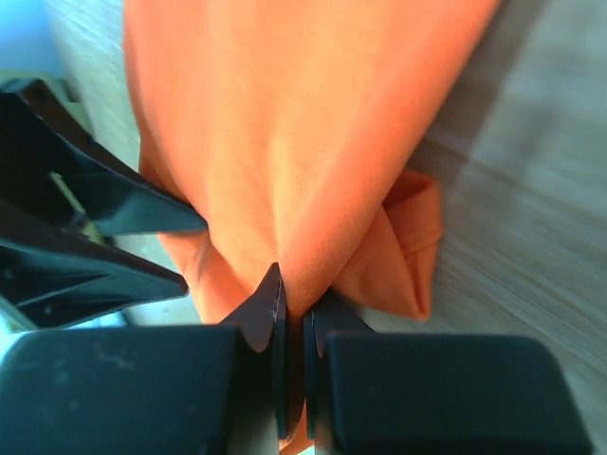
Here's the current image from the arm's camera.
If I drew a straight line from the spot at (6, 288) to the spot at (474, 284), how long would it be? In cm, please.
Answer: 20.9 cm.
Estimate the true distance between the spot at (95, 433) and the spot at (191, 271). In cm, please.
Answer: 19.3 cm.
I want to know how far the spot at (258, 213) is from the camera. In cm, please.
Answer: 15.4 cm.
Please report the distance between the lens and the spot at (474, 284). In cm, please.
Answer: 10.9 cm.
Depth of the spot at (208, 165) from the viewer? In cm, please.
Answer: 17.0 cm.
